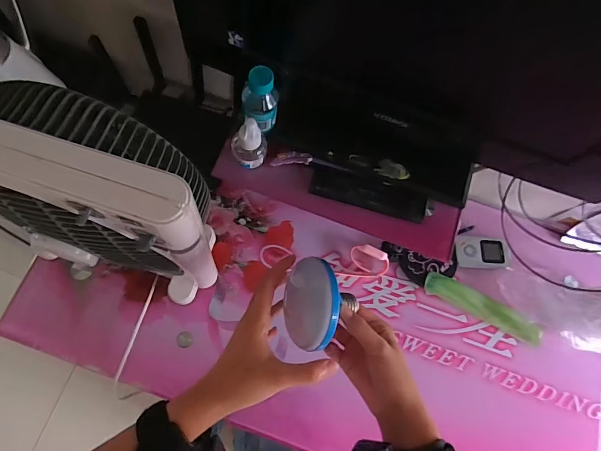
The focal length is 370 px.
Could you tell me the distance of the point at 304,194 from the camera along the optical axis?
50.5 cm

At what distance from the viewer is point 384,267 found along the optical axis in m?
0.653

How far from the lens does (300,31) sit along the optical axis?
496mm

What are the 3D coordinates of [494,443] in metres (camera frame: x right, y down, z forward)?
(0.305, 0.347, 0.627)

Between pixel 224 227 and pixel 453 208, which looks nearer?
pixel 453 208

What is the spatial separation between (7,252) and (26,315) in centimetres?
102.5

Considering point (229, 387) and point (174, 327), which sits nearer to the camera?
point (229, 387)

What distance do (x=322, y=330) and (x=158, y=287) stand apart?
0.367 m

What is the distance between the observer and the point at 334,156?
49.5cm

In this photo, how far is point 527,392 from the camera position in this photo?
0.645 metres

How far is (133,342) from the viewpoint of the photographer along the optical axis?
567mm

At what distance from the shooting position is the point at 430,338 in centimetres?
65.7

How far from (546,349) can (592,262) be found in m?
0.208

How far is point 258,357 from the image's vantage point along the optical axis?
13.10 inches

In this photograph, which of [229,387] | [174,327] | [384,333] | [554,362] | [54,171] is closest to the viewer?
[54,171]

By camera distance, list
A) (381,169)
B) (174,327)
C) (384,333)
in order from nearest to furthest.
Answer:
(384,333), (381,169), (174,327)

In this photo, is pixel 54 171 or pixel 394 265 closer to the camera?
pixel 54 171

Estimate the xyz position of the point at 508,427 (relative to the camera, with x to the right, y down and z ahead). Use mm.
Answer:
(331, 324, 634)

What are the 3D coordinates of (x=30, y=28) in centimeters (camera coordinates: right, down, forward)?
(-42.7, -31.2, 55.1)

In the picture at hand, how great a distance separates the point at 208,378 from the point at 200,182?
0.714 feet

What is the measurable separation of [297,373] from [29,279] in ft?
1.701

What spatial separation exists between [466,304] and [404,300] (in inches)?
4.11

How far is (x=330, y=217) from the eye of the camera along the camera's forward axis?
51.0cm
